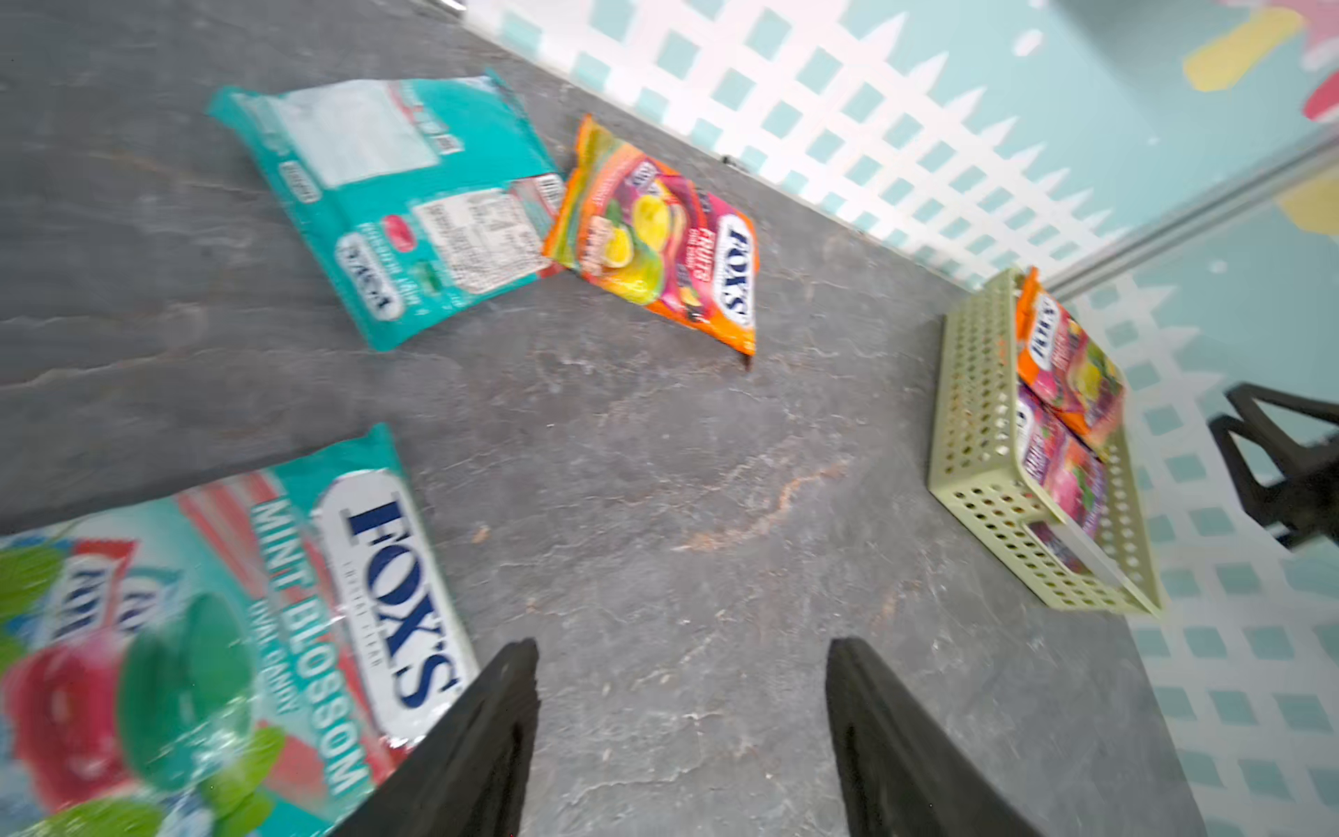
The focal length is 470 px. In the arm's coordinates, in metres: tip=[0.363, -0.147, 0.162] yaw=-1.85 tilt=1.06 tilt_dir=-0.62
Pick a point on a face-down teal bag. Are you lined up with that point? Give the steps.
Face-down teal bag: pixel (405, 203)
Spot straight below the gripper: (505, 673)
Error right in the image ~ -0.090 m
Error up in the image ~ 0.198 m
Image right, in the arm's axes = (cos(yaw), sin(yaw)) = (cos(-1.85), sin(-1.85)) = (-0.276, -0.961)
Image up, in the arm's axes = (-sin(yaw), cos(yaw)) = (0.961, -0.276)
Move = error right * image right + error up * image up = -0.090 * (-0.276, -0.961) + 0.198 * (0.961, -0.276) = (0.215, 0.032) m
Goal = tip + move = (0.363, -0.147) + (0.215, 0.032) = (0.578, -0.115) m
Distance to move = sqrt(0.215**2 + 0.032**2) = 0.217 m
Lined up (within 0.02 m)? 0.217 >= 0.02, so no
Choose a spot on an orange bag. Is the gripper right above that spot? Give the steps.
Orange bag: pixel (667, 246)
Spot straight below the gripper: (505, 673)
Error right in the image ~ 0.065 m
Error up in the image ~ 0.253 m
Image right, in the arm's axes = (cos(yaw), sin(yaw)) = (cos(-1.85), sin(-1.85)) = (-0.276, -0.961)
Image up, in the arm's axes = (-sin(yaw), cos(yaw)) = (0.961, -0.276)
Move = error right * image right + error up * image up = 0.065 * (-0.276, -0.961) + 0.253 * (0.961, -0.276) = (0.225, -0.132) m
Goal = tip + move = (0.363, -0.147) + (0.225, -0.132) = (0.588, -0.279) m
Distance to move = sqrt(0.225**2 + (-0.132)**2) = 0.261 m
Lined up (within 0.02 m)? 0.261 >= 0.02, so no
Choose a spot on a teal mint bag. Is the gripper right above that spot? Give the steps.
Teal mint bag: pixel (217, 637)
Spot straight below the gripper: (505, 673)
Error right in the image ~ -0.100 m
Error up in the image ~ 0.010 m
Image right, in the arm's axes = (cos(yaw), sin(yaw)) = (cos(-1.85), sin(-1.85)) = (-0.276, -0.961)
Image up, in the arm's axes = (-sin(yaw), cos(yaw)) = (0.961, -0.276)
Move = error right * image right + error up * image up = -0.100 * (-0.276, -0.961) + 0.010 * (0.961, -0.276) = (0.037, 0.093) m
Goal = tip + move = (0.363, -0.147) + (0.037, 0.093) = (0.400, -0.054) m
Distance to move = sqrt(0.037**2 + 0.093**2) = 0.100 m
Lined up (within 0.02 m)? 0.100 >= 0.02, so no
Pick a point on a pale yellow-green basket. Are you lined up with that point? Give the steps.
Pale yellow-green basket: pixel (971, 434)
Spot straight below the gripper: (505, 673)
Error right in the image ~ 0.367 m
Error up in the image ~ 0.175 m
Image right, in the arm's axes = (cos(yaw), sin(yaw)) = (cos(-1.85), sin(-1.85)) = (-0.276, -0.961)
Image up, in the arm's axes = (-sin(yaw), cos(yaw)) = (0.961, -0.276)
Move = error right * image right + error up * image up = 0.367 * (-0.276, -0.961) + 0.175 * (0.961, -0.276) = (0.067, -0.401) m
Goal = tip + move = (0.363, -0.147) + (0.067, -0.401) = (0.430, -0.548) m
Distance to move = sqrt(0.067**2 + (-0.401)**2) = 0.407 m
Lined up (within 0.02 m)? 0.407 >= 0.02, so no
